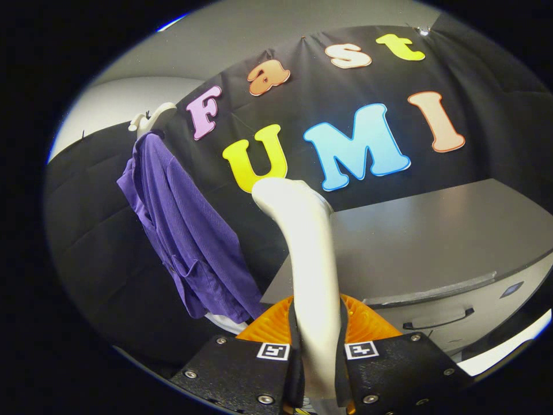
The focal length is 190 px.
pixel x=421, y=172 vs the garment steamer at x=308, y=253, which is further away Pixel x=421, y=172
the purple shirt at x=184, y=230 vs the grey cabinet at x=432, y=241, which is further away The purple shirt
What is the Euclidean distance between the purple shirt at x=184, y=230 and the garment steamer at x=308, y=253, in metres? About 0.345 m
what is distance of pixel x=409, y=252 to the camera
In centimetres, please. About 21.9 cm
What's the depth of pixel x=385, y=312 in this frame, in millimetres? About 166 mm
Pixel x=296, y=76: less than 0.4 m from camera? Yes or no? No
